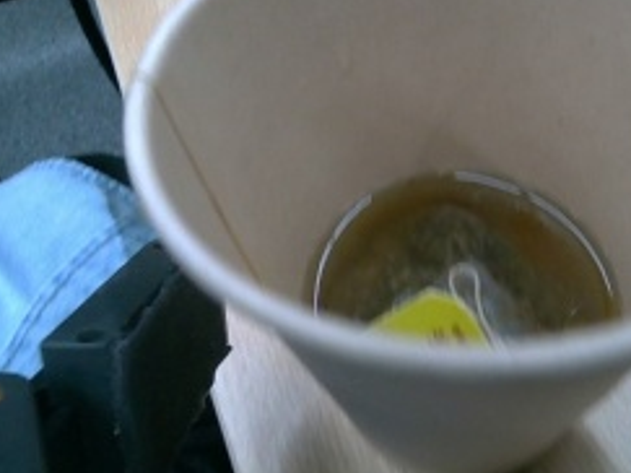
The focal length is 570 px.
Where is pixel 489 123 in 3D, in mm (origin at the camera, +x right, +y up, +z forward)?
(34, 22, 106)

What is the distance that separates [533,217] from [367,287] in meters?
0.032

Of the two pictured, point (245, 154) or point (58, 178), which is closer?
point (245, 154)

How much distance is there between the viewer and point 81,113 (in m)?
1.308

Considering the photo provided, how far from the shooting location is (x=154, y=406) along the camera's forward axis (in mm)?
71

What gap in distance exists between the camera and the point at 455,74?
0.101m

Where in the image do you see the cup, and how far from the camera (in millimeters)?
(484, 97), 103 millimeters

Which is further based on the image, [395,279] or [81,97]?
[81,97]

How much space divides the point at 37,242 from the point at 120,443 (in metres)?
0.184

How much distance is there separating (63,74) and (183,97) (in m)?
1.501

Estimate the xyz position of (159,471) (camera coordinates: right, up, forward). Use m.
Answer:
(-0.019, -0.029, 0.073)

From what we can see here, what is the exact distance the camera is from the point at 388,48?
9.7cm

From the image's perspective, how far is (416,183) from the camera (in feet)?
0.346

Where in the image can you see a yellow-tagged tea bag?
(445, 315)

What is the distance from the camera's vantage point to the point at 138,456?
67 millimetres

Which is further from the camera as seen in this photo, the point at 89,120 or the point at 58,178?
the point at 89,120

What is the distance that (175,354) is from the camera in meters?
0.077

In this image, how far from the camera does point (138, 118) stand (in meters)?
0.065

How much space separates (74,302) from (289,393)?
11.0 centimetres
